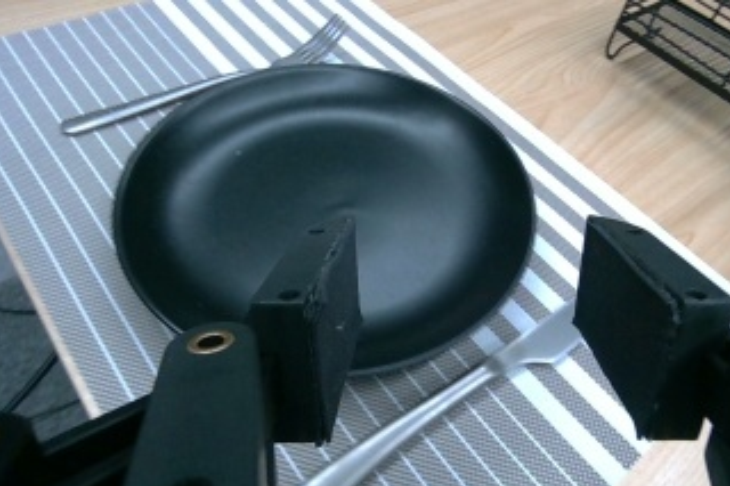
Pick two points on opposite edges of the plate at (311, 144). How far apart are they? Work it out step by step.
Real size ≈ 20.8 cm
Edge pixels: (129, 163), (526, 260)
Size in pixels = √((526 - 129)² + (260 - 163)²) = 409 px
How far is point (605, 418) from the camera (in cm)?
23.5
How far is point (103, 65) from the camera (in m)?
0.331
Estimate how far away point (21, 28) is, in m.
0.342
